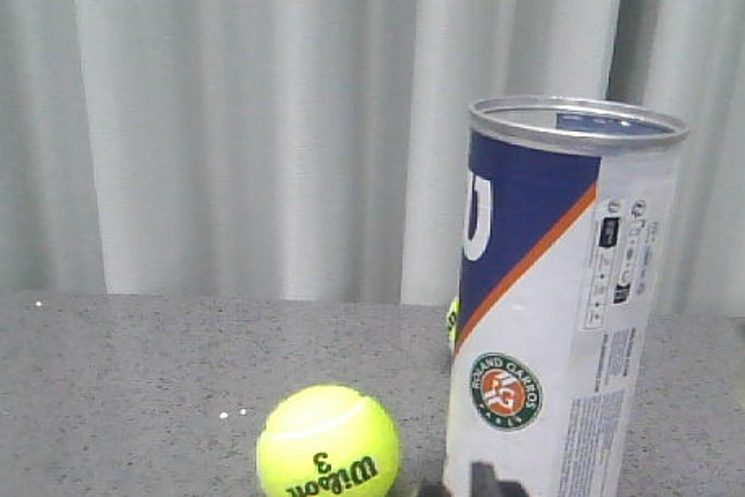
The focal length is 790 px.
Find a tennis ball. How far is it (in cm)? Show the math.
Position in the image: (328, 442)
Edge pixels: (257, 456), (398, 456)
Span in the image = 398 - 257 = 141 px
Physical span ≈ 6.5 cm
Distance = focal length * physical span / span in the image = 790 * 6.5 / 141 = 36.4 cm
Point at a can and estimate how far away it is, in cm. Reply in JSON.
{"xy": [570, 174], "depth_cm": 24.4}
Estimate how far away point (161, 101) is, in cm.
57.8
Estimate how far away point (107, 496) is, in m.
0.399
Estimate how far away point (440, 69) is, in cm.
57.0
